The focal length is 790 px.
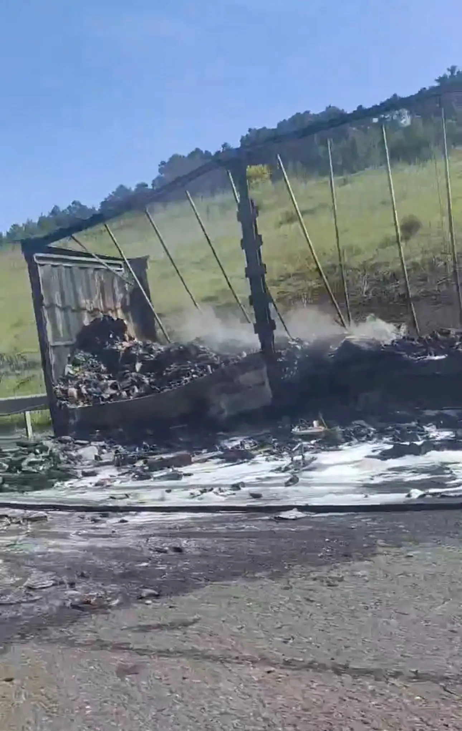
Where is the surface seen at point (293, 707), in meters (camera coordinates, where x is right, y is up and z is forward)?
(0.27, -1.47, 3.40)

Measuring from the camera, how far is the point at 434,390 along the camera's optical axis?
13.6 m

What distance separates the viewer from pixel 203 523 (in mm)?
7656

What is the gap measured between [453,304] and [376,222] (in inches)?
674

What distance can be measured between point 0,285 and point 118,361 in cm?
4225

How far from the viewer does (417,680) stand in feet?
11.8

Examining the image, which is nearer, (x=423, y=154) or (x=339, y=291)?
(x=339, y=291)

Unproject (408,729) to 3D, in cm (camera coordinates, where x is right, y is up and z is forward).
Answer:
(70, -145, 313)

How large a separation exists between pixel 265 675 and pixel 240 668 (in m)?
0.17

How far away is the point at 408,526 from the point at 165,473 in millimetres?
4828

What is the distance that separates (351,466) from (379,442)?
1.84m

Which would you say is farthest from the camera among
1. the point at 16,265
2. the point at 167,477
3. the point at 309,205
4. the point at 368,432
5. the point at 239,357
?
the point at 16,265

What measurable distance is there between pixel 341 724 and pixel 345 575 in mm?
2201

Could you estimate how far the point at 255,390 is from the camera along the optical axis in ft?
47.3

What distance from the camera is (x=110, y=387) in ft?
52.8

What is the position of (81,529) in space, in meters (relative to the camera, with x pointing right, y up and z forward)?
(-1.50, -1.64, 7.93)

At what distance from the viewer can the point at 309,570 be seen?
561 cm

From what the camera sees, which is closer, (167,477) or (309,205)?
(167,477)

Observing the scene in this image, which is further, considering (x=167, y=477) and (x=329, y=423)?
(x=329, y=423)

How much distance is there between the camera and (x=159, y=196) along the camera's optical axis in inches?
558

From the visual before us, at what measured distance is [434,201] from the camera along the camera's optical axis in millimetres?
40594

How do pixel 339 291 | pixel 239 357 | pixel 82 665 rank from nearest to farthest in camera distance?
1. pixel 82 665
2. pixel 239 357
3. pixel 339 291

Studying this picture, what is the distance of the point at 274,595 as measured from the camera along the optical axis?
508cm
